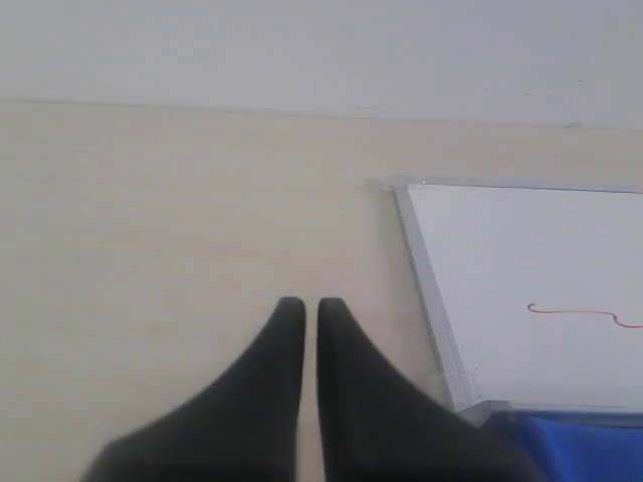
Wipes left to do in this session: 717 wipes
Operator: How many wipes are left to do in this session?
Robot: 717 wipes
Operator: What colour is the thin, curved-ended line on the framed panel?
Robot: The thin line is a reddish colour.
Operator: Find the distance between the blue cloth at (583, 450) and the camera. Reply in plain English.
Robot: I'd say 24.8cm.
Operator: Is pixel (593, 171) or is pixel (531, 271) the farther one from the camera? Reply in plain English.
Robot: I think pixel (593, 171).
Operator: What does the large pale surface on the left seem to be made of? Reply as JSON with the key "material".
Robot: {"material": "wood"}
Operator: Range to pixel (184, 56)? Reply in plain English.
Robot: Maybe 63.2cm.
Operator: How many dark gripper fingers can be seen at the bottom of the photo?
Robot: Two fingers
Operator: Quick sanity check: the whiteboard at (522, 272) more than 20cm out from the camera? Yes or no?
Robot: Yes
